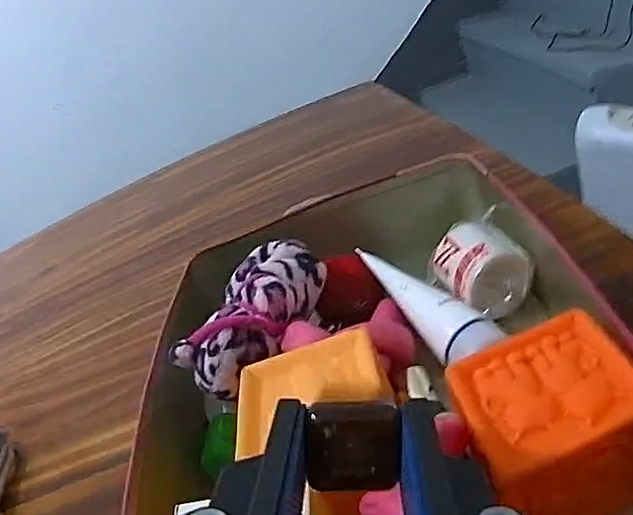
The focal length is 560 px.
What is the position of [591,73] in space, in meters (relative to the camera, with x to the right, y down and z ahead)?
(0.587, -0.403, 1.049)

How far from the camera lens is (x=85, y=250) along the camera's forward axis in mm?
618

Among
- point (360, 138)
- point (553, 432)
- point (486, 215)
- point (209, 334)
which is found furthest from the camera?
point (360, 138)

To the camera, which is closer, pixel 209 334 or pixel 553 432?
pixel 553 432

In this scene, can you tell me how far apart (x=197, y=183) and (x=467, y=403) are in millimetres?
551

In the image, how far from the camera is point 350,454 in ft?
0.371

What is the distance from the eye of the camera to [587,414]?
141 mm

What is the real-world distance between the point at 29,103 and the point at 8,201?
1.337ft

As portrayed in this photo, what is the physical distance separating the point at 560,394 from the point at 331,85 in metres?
1.840

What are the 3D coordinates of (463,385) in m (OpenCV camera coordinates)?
(0.047, 0.041, 0.169)

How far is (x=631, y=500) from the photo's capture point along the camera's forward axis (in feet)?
0.486

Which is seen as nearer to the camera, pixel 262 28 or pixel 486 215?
pixel 486 215

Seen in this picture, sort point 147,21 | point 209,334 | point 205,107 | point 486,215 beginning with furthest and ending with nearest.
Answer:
point 205,107, point 147,21, point 486,215, point 209,334

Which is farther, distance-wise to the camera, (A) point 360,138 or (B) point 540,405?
(A) point 360,138

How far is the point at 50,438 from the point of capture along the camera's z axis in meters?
0.325

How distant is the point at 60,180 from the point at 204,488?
196.9 cm

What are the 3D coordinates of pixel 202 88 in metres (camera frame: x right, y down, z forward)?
(-0.397, -0.582, 1.835)

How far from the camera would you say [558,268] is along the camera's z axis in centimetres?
20.6

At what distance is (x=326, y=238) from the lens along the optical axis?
0.332 m

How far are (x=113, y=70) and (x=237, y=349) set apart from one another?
1817 mm

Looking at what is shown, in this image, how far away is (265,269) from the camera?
0.847 ft

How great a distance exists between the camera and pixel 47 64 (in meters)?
1.724

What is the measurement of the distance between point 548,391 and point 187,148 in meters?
1.899
